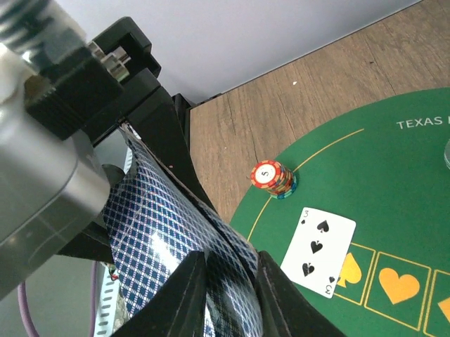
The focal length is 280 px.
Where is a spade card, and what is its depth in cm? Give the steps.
Location: (316, 253)
Edges: (304, 286), (331, 213)
Apparent size = √((331 - 304)² + (286 - 213)²) = 78 px
True size ≈ 8.5 cm
Distance = focal length · true size / apparent size = 280 · 8.5 / 78 = 30.5 cm
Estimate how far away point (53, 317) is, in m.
0.444
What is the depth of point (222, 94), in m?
0.527
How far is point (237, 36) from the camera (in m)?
0.509
